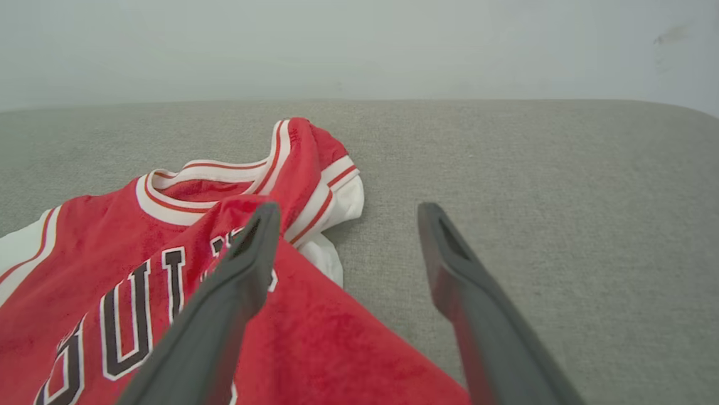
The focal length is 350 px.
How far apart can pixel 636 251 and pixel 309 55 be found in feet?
1.599

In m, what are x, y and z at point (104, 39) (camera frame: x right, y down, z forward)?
(-0.435, -0.278, 0.554)

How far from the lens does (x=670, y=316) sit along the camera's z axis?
0.200m

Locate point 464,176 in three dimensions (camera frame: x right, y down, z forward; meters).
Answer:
(0.086, -0.022, 0.292)

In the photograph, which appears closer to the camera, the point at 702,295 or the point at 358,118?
the point at 702,295

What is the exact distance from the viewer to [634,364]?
18.4cm

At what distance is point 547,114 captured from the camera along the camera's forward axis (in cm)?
37.1

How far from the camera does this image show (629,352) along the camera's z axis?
188 millimetres

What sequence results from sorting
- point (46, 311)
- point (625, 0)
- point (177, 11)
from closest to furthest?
point (46, 311)
point (625, 0)
point (177, 11)

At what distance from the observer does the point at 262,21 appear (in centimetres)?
51.4

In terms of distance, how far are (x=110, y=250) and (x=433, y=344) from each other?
222 mm

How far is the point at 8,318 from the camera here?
19.2 centimetres

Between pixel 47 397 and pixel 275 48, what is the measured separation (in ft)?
1.685

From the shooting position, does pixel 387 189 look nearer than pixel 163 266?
No

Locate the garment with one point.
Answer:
(126, 254)

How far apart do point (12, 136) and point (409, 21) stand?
0.551 meters

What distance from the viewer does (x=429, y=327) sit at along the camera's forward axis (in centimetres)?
20.0

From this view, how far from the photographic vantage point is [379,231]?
25.0 centimetres
